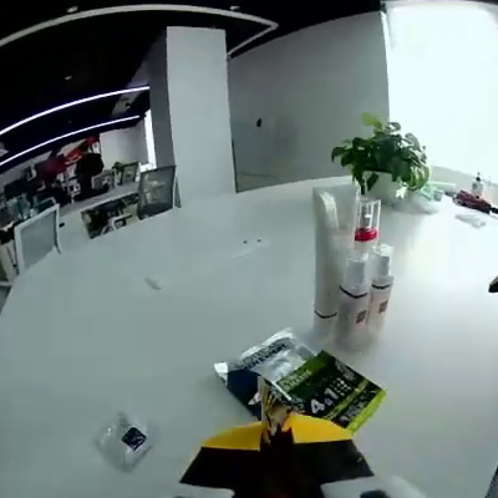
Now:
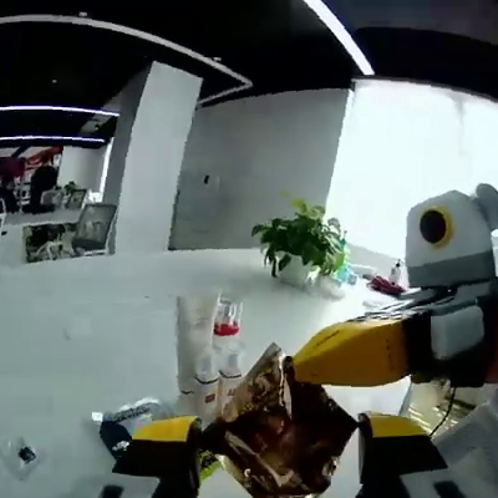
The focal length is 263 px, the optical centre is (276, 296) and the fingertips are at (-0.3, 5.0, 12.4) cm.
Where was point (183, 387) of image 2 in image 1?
[323, 311]
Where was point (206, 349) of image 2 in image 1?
[349, 258]
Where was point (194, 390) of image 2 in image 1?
[339, 311]
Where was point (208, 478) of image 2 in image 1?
[374, 414]
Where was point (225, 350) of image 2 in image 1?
[375, 254]
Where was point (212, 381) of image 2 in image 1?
[364, 294]
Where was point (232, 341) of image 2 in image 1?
[375, 245]
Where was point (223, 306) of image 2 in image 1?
[361, 206]
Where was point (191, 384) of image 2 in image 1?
[333, 304]
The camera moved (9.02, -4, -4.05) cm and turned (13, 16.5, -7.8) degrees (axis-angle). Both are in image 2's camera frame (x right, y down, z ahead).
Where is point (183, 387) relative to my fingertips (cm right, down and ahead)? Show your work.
In image 1: (323, 311)
Lens distortion: too large to triangulate
Depth: about 33.9 cm
Right of the camera: about -13.1 cm
Down from the camera: about 12.8 cm
From the fingertips = (right, down, depth) - fingertips = (-13.1, 12.8, 33.9) - (-0.3, 5.0, 12.4) = (-12.8, 7.8, 21.5) cm
Would closing now pinch that exact spot? no
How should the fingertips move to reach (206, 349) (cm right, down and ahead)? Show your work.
In image 1: (349, 258)
Lens distortion: too large to triangulate
Depth: about 31.6 cm
Right of the camera: about -8.8 cm
Down from the camera: about 6.5 cm
From the fingertips = (right, down, depth) - fingertips = (-8.8, 6.5, 31.6) - (-0.3, 5.0, 12.4) = (-8.5, 1.5, 19.2) cm
Would closing now pinch that exact spot? no
